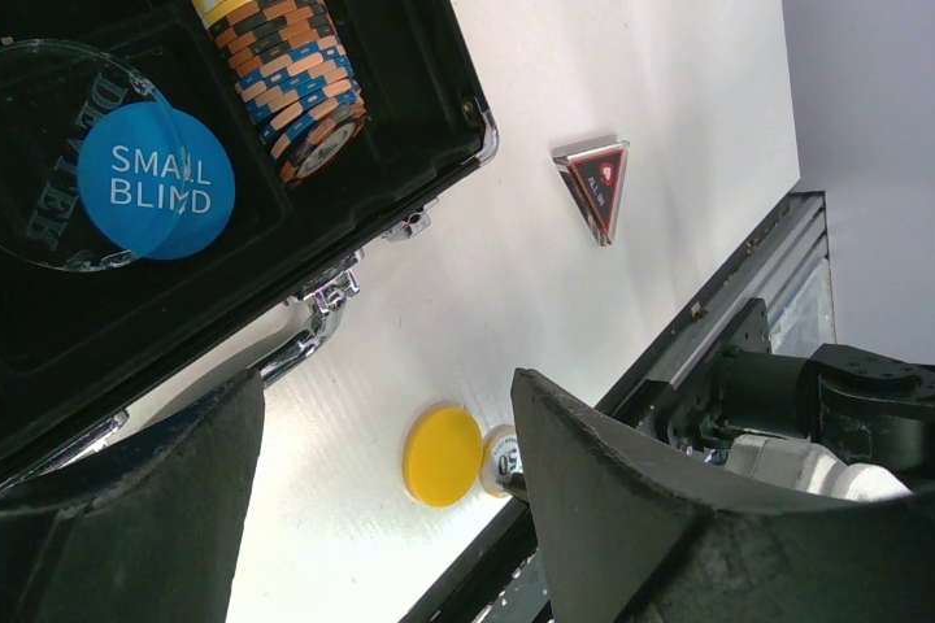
Q1. How should I move, left or right, to get my gripper in line with the chip at (316, 149)? Tell me briefly.
A1. Should be left.

Q2. How should I move, left or right, to get my gripper in line with the yellow button at (442, 454)? Tell me briefly.
A2. Should be right.

Q3. Measured only along the gripper's pointing direction, how far away from the fingertips is the chip at (316, 149) (mm)? Tell me briefly.
A3. 81 millimeters in the pointing direction.

Q4. Would the yellow button at (442, 454) remain out ahead of the end effector after it moves 80 millimeters forward? Return a boolean.
A4. False

